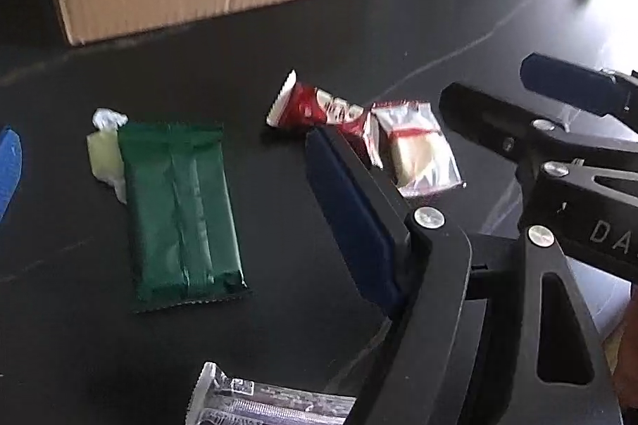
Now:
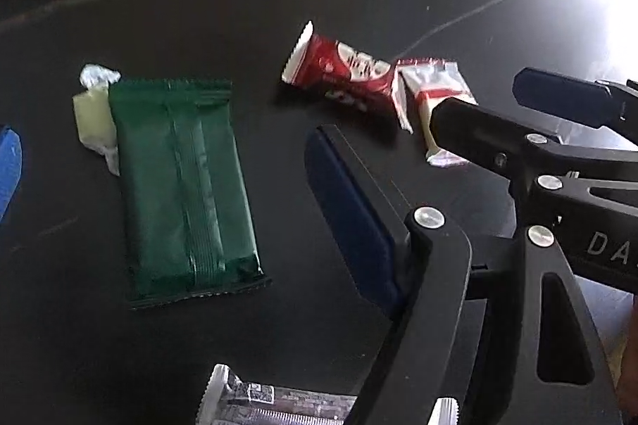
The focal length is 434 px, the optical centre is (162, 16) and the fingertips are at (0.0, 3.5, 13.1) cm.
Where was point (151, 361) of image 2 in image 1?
[150, 358]
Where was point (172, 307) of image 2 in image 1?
[168, 311]
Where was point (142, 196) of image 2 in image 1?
[145, 220]
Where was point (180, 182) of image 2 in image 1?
[177, 208]
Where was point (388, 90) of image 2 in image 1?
[360, 131]
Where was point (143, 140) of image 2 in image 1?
[146, 173]
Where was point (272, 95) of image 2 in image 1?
[258, 136]
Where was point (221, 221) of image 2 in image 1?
[211, 242]
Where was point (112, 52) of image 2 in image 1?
[119, 99]
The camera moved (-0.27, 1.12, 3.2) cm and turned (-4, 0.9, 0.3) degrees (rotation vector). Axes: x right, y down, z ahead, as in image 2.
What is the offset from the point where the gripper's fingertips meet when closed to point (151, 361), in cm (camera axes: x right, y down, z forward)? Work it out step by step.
In image 1: (150, 358)
Lens distortion: too large to triangulate
Depth ≈ 12.0 cm
Right of the camera ≈ -0.4 cm
Down from the camera ≈ 12.5 cm
Offset = (right, down, depth) - fingertips = (-0.4, 12.5, 12.0) - (0.0, 3.5, 13.1) = (-0.4, 9.0, -1.1) cm
Is that point where the fingertips would close? no
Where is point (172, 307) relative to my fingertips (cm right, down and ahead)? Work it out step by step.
In image 1: (168, 311)
Lens distortion: too large to triangulate
Depth ≈ 13.4 cm
Right of the camera ≈ 0.3 cm
Down from the camera ≈ 10.7 cm
Offset = (right, down, depth) - fingertips = (0.3, 10.7, 13.4) - (0.0, 3.5, 13.1) = (0.3, 7.2, 0.3) cm
Is that point where the fingertips would close? no
